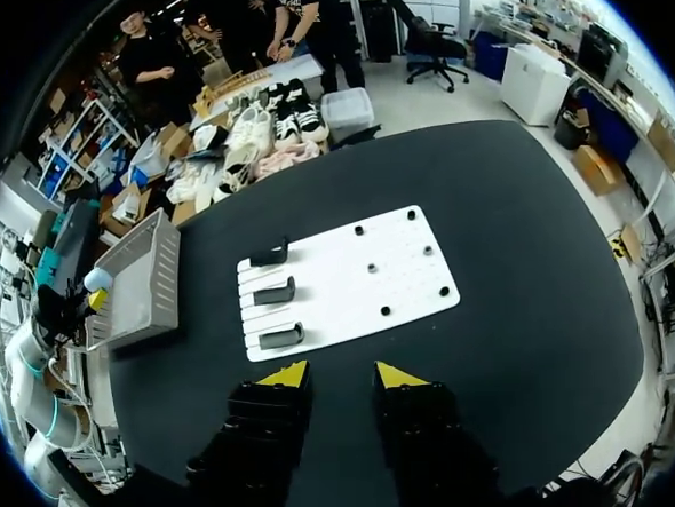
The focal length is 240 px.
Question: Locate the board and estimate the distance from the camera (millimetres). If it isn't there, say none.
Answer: (349, 285), 318 mm

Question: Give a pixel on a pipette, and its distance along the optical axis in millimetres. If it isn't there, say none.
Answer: none

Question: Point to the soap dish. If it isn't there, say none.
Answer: none

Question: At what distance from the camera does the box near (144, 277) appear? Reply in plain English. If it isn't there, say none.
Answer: 434 mm from the camera.

